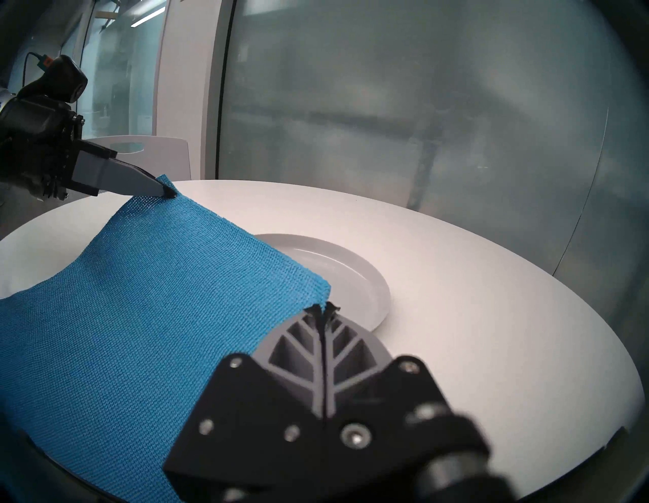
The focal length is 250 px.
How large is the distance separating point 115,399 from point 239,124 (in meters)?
1.15

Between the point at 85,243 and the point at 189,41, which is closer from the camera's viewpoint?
the point at 85,243

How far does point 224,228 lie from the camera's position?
0.589 ft

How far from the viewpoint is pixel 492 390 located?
16.9cm

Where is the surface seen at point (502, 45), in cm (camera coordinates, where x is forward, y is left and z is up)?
(50.9, -48.0, 52.9)

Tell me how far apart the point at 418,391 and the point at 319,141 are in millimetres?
922

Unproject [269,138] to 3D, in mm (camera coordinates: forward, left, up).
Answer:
(989, 211, 436)

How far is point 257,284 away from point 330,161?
0.82m

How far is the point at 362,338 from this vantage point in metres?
0.09

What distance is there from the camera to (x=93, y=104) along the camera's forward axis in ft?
6.64

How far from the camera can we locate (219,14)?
33.02 inches

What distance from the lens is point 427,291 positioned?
293 millimetres

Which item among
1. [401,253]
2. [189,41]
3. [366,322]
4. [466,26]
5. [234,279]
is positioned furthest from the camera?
[189,41]

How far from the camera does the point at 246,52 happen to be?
2.996 feet

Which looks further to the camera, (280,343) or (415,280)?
(415,280)

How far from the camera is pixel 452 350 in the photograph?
0.20 meters

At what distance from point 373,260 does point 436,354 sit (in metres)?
0.16

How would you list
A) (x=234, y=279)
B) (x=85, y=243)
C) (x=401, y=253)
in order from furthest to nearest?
1. (x=401, y=253)
2. (x=85, y=243)
3. (x=234, y=279)

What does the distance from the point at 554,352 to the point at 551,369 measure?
0.117ft

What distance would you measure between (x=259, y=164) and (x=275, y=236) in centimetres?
83.9

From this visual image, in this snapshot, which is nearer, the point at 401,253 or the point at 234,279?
the point at 234,279

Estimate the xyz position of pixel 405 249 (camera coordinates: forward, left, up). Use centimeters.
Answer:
(40.5, -14.0, -0.7)

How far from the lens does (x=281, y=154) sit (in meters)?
0.98
